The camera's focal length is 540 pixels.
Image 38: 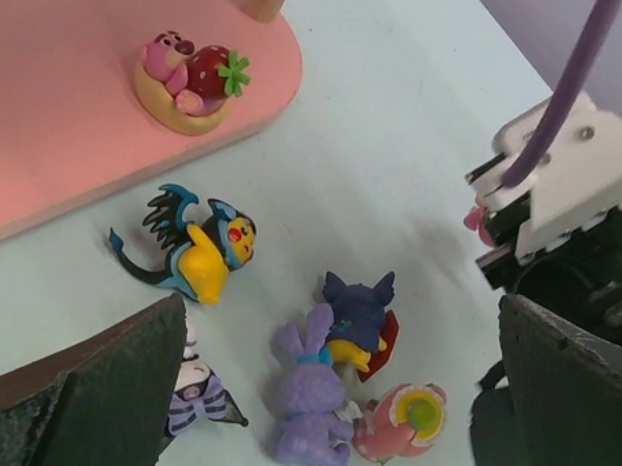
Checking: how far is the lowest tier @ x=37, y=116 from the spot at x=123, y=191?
0.062 m.

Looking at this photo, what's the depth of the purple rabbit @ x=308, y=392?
0.287 m.

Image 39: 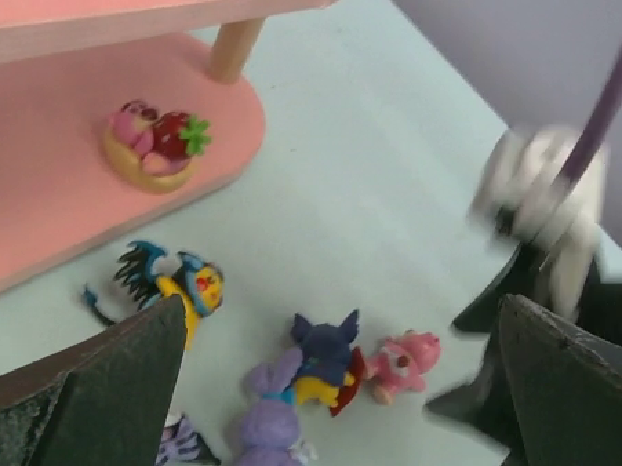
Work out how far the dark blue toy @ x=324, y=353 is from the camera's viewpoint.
0.350 m.

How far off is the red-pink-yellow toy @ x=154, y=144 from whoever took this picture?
0.348 m.

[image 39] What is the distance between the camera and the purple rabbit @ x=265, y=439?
0.298 m.

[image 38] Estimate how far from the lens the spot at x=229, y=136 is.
0.368 m.

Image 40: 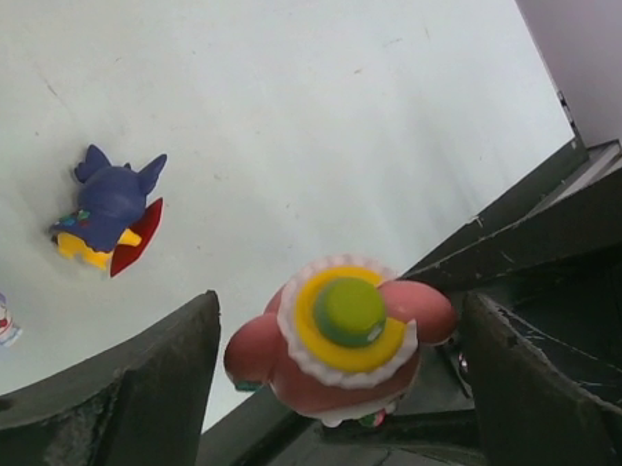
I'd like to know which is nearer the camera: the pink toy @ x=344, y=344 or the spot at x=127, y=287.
The pink toy @ x=344, y=344.

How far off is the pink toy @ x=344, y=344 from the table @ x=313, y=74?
0.339 m.

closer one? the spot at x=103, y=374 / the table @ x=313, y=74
The spot at x=103, y=374.

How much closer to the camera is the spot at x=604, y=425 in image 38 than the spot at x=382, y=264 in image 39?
0.385 m.

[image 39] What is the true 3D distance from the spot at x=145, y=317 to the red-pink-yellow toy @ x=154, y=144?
0.241 m.

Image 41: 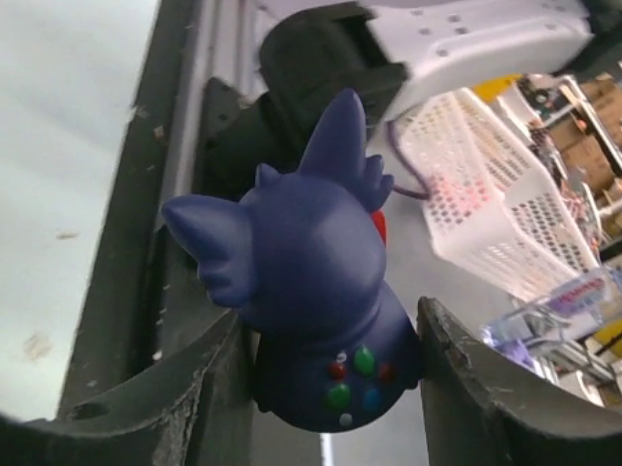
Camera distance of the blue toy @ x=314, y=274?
0.110 m.

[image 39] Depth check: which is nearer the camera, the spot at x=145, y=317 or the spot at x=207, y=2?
The spot at x=145, y=317.

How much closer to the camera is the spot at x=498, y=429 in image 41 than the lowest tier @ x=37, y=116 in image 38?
0.236 m.

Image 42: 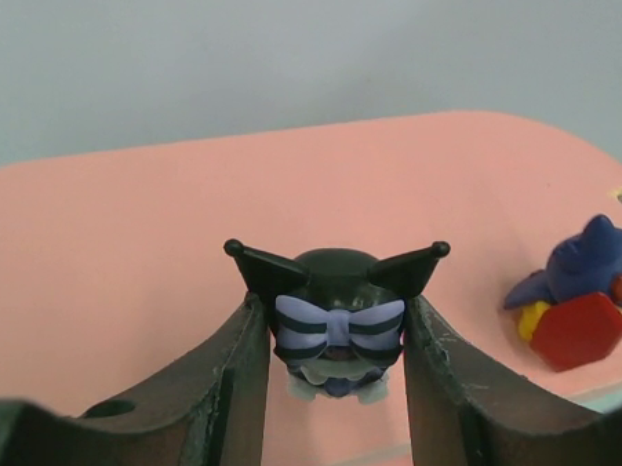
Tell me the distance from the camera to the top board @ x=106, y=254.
0.245 m.

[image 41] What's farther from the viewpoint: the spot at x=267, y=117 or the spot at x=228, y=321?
The spot at x=267, y=117.

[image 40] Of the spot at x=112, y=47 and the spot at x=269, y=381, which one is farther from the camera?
The spot at x=112, y=47.

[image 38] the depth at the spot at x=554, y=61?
0.755 m.

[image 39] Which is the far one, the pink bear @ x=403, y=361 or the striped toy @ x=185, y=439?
The pink bear.

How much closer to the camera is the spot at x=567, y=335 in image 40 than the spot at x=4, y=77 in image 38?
0.142 m.

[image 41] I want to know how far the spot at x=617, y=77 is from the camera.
3.931 m.

